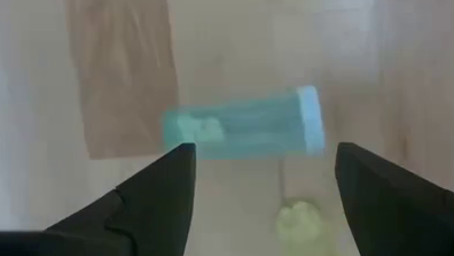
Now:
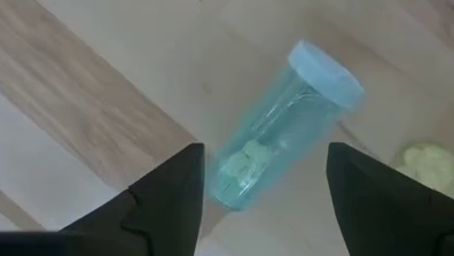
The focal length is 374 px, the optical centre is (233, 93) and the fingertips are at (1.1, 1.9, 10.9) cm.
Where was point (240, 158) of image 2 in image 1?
[195, 124]
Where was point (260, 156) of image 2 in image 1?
[214, 133]
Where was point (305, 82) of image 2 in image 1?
[301, 115]
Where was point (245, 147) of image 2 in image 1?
[206, 120]
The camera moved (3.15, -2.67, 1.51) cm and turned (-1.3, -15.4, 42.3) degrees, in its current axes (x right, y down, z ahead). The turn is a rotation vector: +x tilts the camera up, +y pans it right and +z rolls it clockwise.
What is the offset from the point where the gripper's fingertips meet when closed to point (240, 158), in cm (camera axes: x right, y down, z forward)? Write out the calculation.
Same point in image 1: (195, 124)
Lens distortion: small
With the camera's turn undone = (195, 124) rotated by (1.3, 15.4, -42.3) degrees = (316, 98)
Parallax in x = 316 − 240 = 76 px
Pixels from centre = 316 − 233 = 83 px
Depth = (focal length × move right − pixels from centre × move ahead) ÷ parallax = (374 × 3.15 − 83 × 1.51) ÷ 76 = (1178.1 − 125.33) ÷ 76 = 1052.77 ÷ 76 = 13.9 cm
Right of the camera = (x − centre x) × depth ÷ focal length = (240 − 233) × 13.9 ÷ 374 = 0.3 cm
Down from the camera = (y − centre y) × depth ÷ focal length = (158 − 93) × 13.9 ÷ 374 = 2.4 cm
Offset = (right, down, depth) − fingertips = (0.3, 2.4, 13.9) − (1.1, 1.9, 10.9) = (-0.8, 0.5, 3.0) cm
Between the fingers? no
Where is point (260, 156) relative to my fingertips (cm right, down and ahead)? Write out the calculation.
Same point in image 1: (214, 133)
Lens distortion: small
With the camera's turn undone = (214, 133) rotated by (1.3, 15.4, -42.3) degrees = (337, 92)
Parallax in x = 337 − 260 = 77 px
Pixels from centre = 337 − 233 = 104 px
Depth = (focal length × move right − pixels from centre × move ahead) ÷ parallax = (374 × 3.15 − 104 × 1.51) ÷ 77 = (1178.1 − 157.04) ÷ 77 = 1021.06 ÷ 77 = 13.3 cm
Right of the camera = (x − centre x) × depth ÷ focal length = (260 − 233) × 13.3 ÷ 374 = 1.0 cm
Down from the camera = (y − centre y) × depth ÷ focal length = (156 − 93) × 13.3 ÷ 374 = 2.2 cm
Offset = (right, down, depth) − fingertips = (1.0, 2.2, 13.3) − (1.1, 1.9, 10.9) = (-0.1, 0.3, 2.4) cm
Between the fingers? no
